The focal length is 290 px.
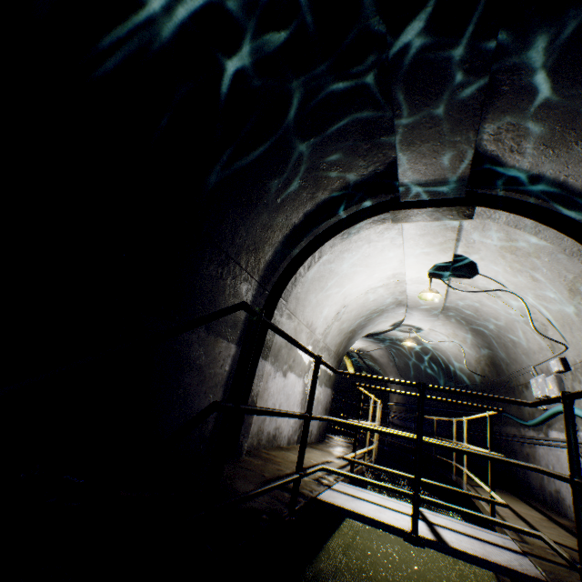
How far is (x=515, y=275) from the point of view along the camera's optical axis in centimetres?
482

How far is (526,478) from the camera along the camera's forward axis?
637 centimetres

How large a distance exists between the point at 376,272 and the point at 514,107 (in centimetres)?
369

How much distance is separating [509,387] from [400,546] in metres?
4.82

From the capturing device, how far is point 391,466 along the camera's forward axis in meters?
10.4

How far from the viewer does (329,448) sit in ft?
21.4

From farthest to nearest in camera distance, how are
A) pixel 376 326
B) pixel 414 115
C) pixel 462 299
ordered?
pixel 376 326 → pixel 462 299 → pixel 414 115

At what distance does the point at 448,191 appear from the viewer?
12.5 ft

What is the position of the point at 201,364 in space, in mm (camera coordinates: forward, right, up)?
(3305, -1017, -831)

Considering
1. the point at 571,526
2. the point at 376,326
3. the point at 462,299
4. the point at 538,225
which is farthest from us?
the point at 376,326

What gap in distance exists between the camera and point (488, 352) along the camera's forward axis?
7734 mm

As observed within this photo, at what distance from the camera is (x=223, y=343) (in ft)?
11.9

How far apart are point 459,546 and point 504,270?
4131mm

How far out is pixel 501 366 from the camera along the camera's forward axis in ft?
24.5

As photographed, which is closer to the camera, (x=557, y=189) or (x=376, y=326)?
(x=557, y=189)

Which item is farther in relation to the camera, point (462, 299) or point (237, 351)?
point (462, 299)

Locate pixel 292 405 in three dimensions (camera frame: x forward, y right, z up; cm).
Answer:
(576, 3, -226)

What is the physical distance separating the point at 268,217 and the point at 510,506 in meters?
5.81

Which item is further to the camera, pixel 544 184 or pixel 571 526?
pixel 571 526

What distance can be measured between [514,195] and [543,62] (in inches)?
61.3

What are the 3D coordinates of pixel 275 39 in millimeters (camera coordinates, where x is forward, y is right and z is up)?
(2416, -132, 2088)

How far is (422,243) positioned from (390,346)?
7.93 metres

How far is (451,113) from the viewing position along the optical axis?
2.88 metres
